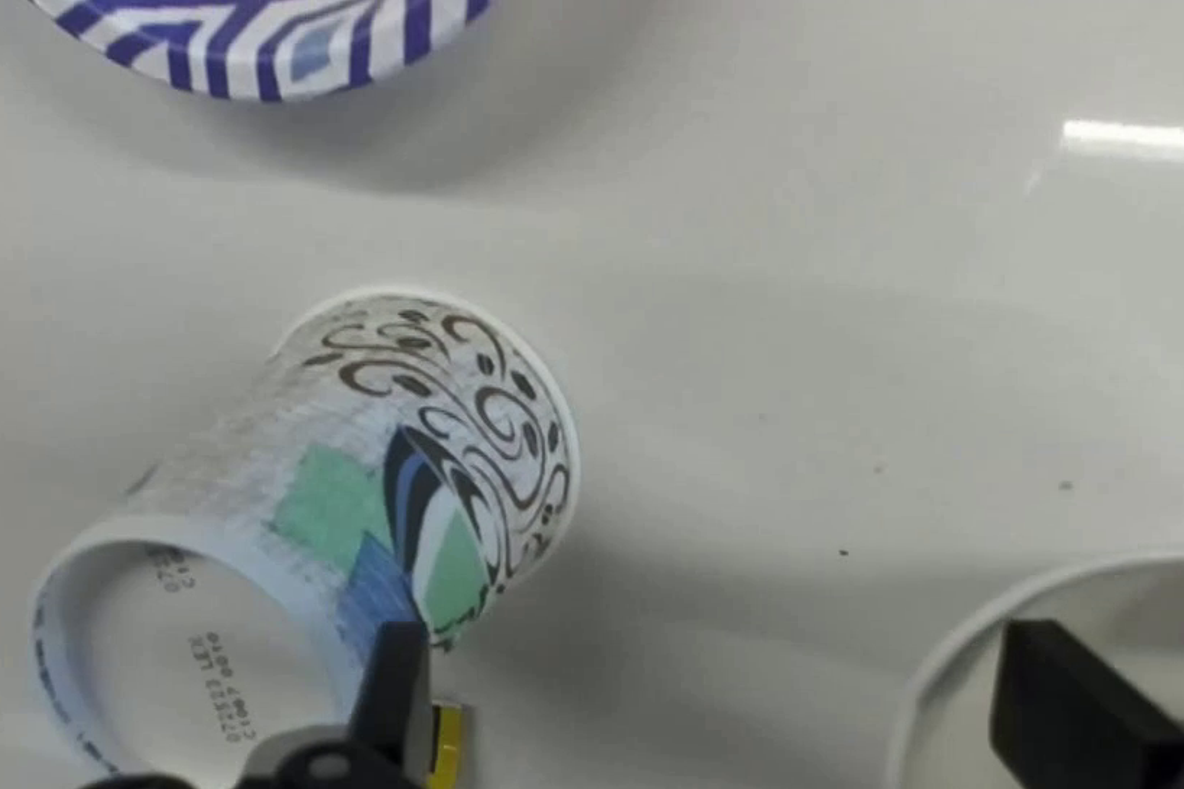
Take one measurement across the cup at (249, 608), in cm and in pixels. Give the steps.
Real size ≈ 13.2 cm
Opposite edges: (94, 759), (524, 342)
Apparent size = √((524 − 94)² + (759 − 342)²) = 599 px
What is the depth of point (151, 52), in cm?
21.4
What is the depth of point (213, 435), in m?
0.20
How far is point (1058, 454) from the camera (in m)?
0.24
